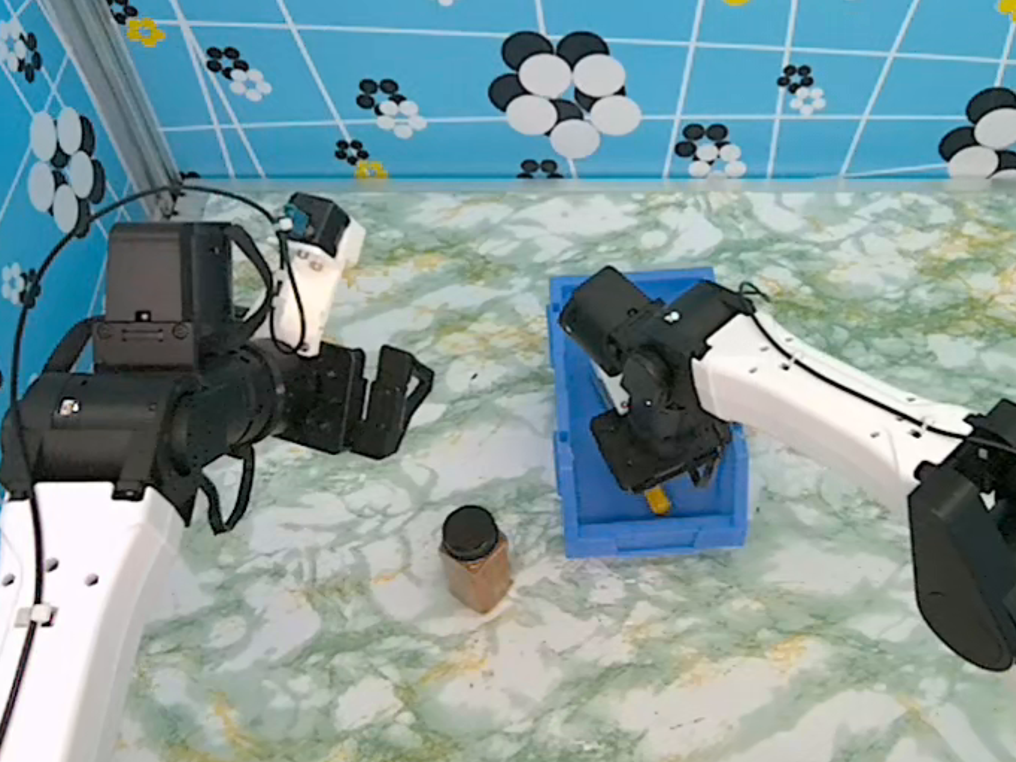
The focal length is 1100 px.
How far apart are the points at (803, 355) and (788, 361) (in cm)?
1.0
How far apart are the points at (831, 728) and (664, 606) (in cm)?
16.2
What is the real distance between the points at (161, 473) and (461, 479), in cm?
52.5
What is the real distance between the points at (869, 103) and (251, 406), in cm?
79.9
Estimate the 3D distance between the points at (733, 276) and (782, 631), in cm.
38.5
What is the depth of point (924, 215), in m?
1.203
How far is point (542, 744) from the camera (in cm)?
85.0
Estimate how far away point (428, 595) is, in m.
0.927
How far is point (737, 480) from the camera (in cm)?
88.6
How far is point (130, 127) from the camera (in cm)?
117.7
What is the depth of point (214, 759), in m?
0.845
